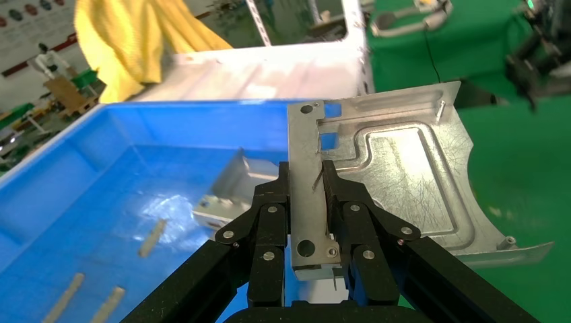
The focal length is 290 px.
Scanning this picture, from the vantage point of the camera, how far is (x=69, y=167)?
1.094 feet

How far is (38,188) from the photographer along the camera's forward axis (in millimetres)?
311

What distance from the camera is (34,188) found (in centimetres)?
30.7

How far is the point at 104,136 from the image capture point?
1.189 ft

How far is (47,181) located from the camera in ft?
1.04

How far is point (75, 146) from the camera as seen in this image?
1.098ft
